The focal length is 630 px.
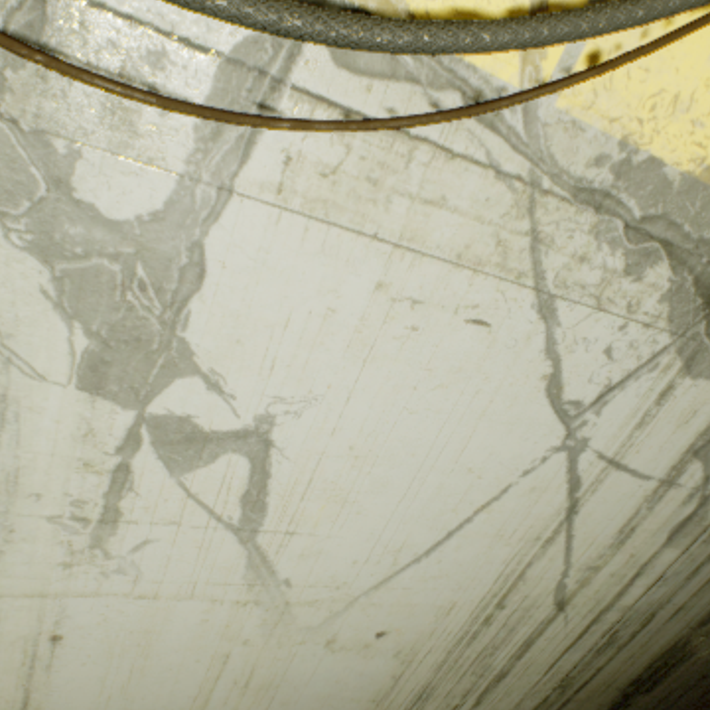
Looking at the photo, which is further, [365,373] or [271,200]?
[365,373]

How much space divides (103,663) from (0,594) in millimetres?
590

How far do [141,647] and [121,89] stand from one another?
84.3 inches

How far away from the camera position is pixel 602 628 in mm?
3478

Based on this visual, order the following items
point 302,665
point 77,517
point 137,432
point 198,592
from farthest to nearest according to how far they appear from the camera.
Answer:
point 302,665, point 198,592, point 77,517, point 137,432

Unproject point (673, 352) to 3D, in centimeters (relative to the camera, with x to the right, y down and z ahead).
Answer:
(121, 0, 231)

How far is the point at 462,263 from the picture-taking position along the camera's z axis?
6.21 ft

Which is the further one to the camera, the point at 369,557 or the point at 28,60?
the point at 369,557

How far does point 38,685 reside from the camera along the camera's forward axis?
100 inches

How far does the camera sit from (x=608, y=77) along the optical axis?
1.68 m

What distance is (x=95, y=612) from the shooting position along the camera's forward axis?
2.38 m

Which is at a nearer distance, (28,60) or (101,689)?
(28,60)

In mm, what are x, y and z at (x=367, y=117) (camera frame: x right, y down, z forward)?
(40, -567, 1609)

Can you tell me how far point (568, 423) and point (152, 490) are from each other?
5.05 ft

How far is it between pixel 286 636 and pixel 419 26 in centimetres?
242

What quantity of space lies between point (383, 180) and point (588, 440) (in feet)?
4.66

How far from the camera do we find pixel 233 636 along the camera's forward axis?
8.74ft

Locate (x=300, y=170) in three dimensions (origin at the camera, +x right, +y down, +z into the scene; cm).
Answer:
(-13, -45, 164)

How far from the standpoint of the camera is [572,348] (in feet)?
7.15

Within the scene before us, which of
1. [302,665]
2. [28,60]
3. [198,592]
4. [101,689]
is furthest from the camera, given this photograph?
[302,665]

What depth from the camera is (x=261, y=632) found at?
270cm

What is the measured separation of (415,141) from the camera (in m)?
1.66

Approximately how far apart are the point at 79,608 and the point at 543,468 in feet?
6.12
